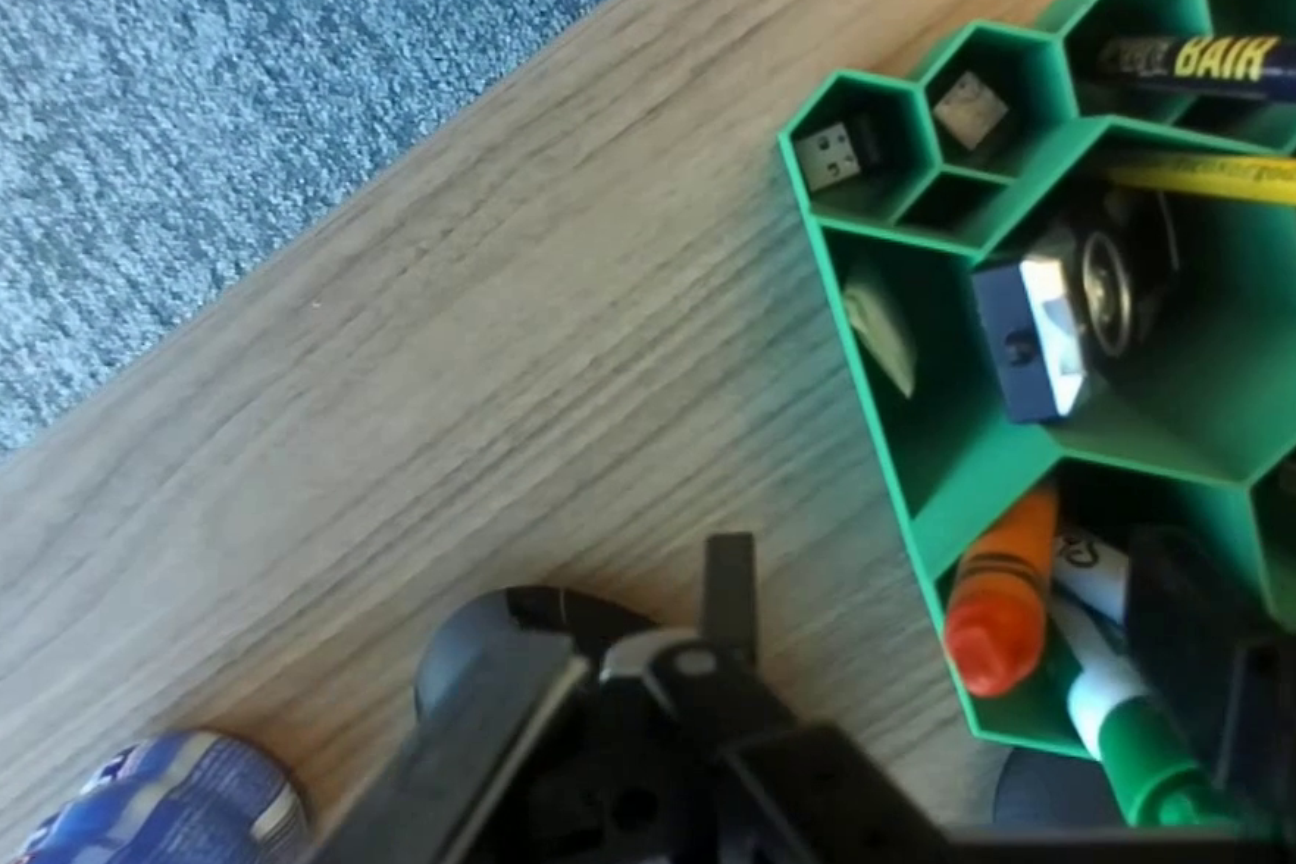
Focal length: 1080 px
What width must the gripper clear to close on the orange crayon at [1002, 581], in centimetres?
1.3 cm
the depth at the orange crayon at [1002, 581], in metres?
0.158 m
